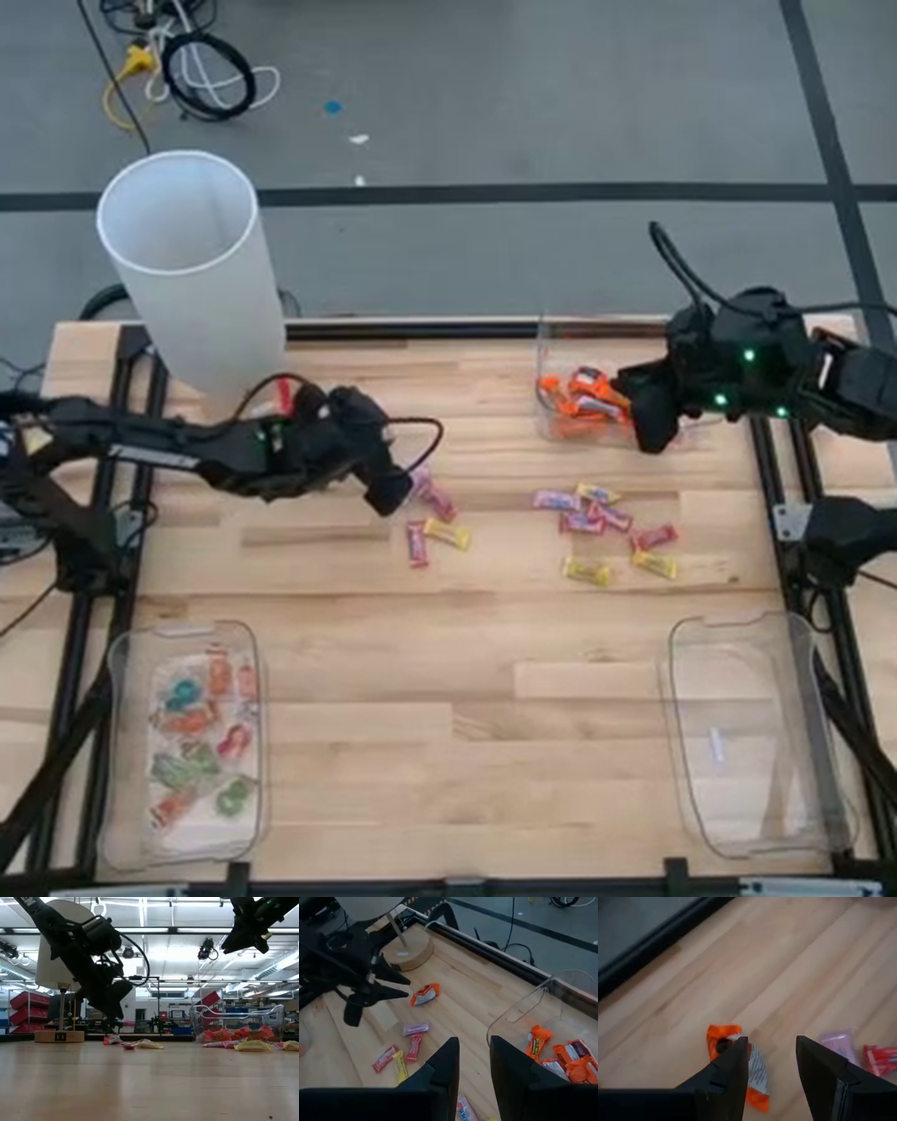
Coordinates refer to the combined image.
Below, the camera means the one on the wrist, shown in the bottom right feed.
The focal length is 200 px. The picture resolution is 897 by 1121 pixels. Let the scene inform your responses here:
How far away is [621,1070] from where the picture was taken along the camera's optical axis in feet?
0.619

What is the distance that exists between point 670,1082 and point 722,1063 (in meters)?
0.126

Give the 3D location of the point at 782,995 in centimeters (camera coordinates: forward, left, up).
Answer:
(19.7, -3.4, 1.3)

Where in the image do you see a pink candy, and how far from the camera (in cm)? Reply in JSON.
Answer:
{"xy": [837, 1044], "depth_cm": 16.1}

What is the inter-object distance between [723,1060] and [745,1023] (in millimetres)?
115

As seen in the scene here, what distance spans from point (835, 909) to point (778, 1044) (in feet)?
0.592

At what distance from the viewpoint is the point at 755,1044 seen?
0.588 ft

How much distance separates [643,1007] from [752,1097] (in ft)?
0.492

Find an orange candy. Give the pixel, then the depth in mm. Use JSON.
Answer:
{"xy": [757, 1074], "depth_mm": 156}

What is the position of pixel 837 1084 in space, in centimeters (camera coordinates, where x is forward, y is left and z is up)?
(6.2, -2.8, -2.4)

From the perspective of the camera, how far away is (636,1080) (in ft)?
0.597

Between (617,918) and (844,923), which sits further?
(617,918)

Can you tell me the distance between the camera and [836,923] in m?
0.228

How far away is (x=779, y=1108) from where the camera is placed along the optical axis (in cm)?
15.4

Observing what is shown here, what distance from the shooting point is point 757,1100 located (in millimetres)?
153

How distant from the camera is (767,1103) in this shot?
0.505 ft

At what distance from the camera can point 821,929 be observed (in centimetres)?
22.7

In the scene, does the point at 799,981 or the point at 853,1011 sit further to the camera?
the point at 799,981

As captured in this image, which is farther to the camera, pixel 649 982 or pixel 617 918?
pixel 617 918
